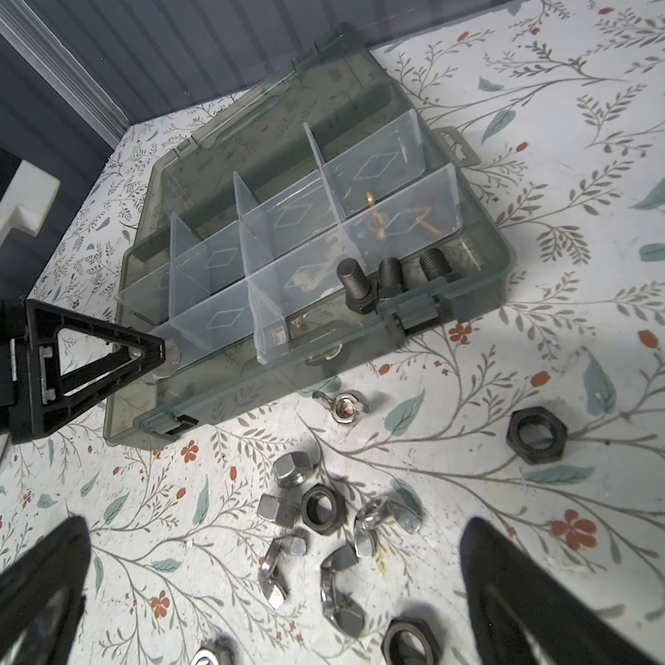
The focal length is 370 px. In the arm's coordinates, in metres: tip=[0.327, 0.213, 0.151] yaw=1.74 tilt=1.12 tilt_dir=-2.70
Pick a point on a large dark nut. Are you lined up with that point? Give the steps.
Large dark nut: at (536, 453)
Where the gripper would land if lowered straight down: (406, 569)
Offset right in the picture ≈ 0.072 m
Offset up in the picture ≈ 0.043 m
Picture right, in the arm's axes = (cos(yaw), sin(yaw)) = (cos(1.74), sin(1.74)) = (-0.168, 0.986)
Picture up, in the arm's axes = (-sin(yaw), cos(yaw)) = (-0.986, -0.168)
Move = offset right × picture right + offset up × picture up = 0.072 × (-0.168, 0.986) + 0.043 × (-0.986, -0.168) = (-0.054, 0.064) m
Target = tip + move = (0.327, 0.213) + (-0.054, 0.064) = (0.273, 0.277) m
Distance to move = √((-0.054)² + 0.064²) = 0.084 m
Lined up (within 0.02 m)? 0.084 ≥ 0.02, so no
